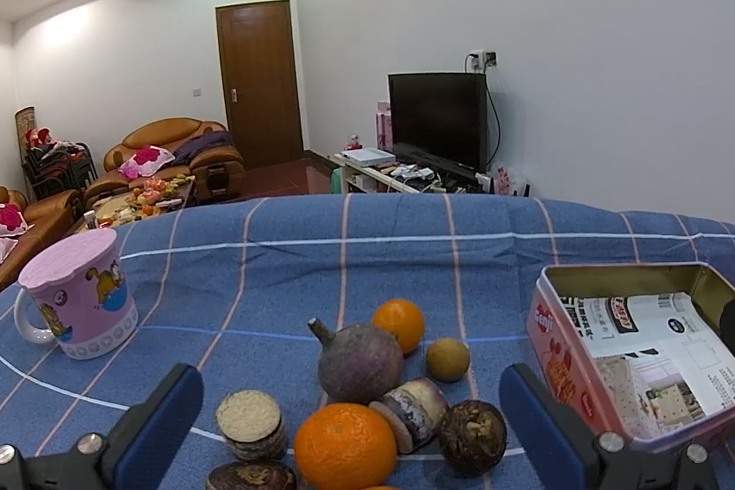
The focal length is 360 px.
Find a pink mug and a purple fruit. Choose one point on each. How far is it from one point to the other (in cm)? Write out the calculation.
Pink mug: pixel (76, 283), depth ≈ 21.2 cm
Purple fruit: pixel (361, 360), depth ≈ 17.9 cm
Offset across the image ≈ 21.5 cm
Depth offset = 21.2 - 17.9 = 3.3 cm
Total distance = √(offset across the image² + depth offset²) = √(21.5² + 3.3²) = 21.8 cm
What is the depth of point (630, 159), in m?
0.89
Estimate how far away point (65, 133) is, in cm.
297.3
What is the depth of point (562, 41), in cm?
97.2
